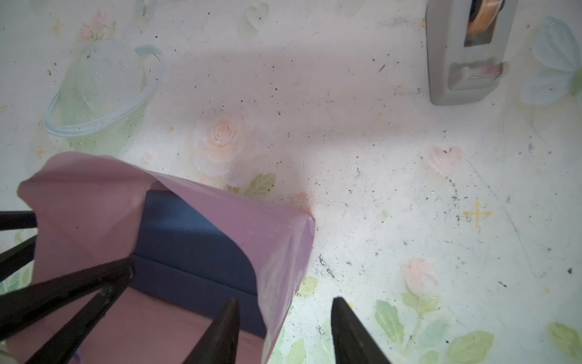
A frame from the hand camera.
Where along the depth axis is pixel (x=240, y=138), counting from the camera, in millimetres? Around 291mm
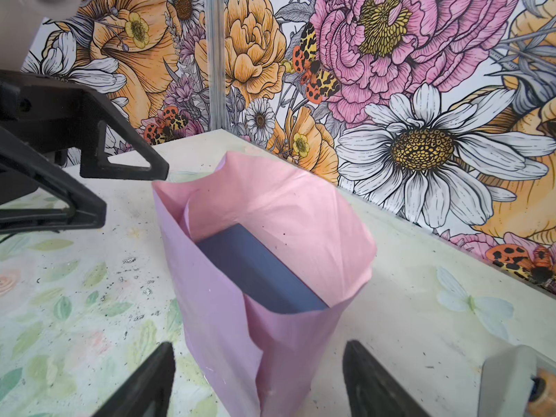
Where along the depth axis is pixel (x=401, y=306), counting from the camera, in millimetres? Around 352mm
